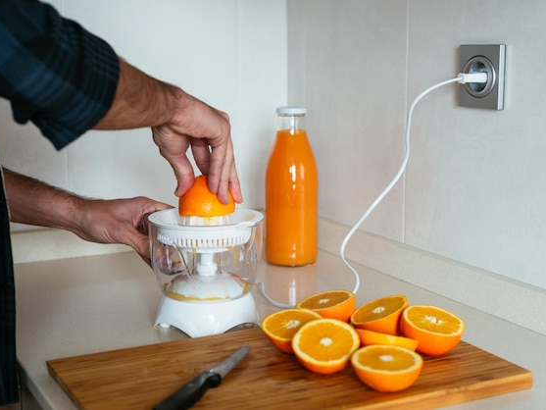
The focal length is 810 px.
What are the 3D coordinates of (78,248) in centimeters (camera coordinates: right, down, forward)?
(-41, 9, 173)

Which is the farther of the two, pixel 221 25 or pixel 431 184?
pixel 221 25

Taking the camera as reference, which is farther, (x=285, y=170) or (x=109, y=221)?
(x=285, y=170)

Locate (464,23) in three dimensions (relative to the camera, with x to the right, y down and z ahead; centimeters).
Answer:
(30, -29, 130)

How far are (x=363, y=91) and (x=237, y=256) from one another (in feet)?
1.67

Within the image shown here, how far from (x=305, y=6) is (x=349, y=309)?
871mm

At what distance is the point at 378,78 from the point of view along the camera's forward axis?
1.53 metres

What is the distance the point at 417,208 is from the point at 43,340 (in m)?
0.67

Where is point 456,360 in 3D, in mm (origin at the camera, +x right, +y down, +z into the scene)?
(230, 195, 1020)

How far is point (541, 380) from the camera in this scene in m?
1.02

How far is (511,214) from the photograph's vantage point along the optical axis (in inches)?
48.7

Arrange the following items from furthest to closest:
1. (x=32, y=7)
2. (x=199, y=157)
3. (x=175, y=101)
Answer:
1. (x=199, y=157)
2. (x=175, y=101)
3. (x=32, y=7)

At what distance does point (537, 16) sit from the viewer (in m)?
1.15

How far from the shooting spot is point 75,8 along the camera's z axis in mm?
1657

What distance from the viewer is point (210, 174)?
1152 millimetres

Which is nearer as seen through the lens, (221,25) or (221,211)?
(221,211)

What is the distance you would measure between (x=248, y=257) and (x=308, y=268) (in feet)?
1.21

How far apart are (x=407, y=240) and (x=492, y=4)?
0.46 meters

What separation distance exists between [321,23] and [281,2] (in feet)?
0.56

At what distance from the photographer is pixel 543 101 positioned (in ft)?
3.78

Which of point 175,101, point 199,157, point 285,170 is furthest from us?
point 285,170

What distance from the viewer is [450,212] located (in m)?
1.37

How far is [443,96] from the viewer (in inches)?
53.6
